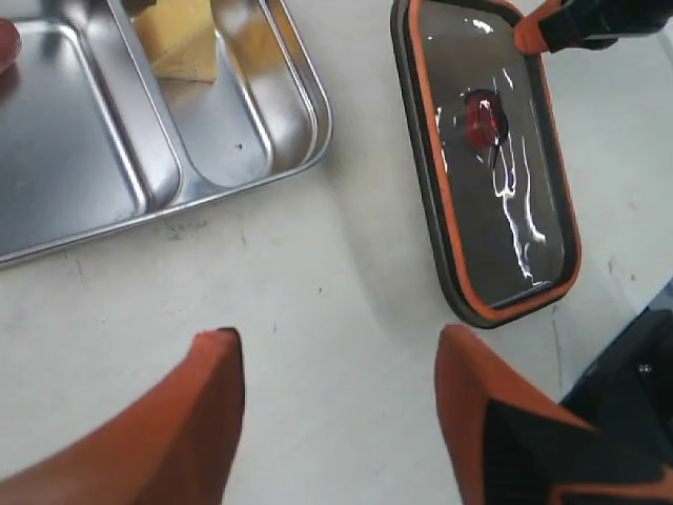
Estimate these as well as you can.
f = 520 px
Query: Which way and how far, horizontally and vertically, to line the fingers up with the cheese seen at <176, 28> in cm?
Result: left by 8.6 centimeters; up by 7.4 centimeters
Query: What forward distance along the gripper's pointing direction separates the fingertips from the cheese seen at <176, 28> in cm?
Result: 19.8 centimeters
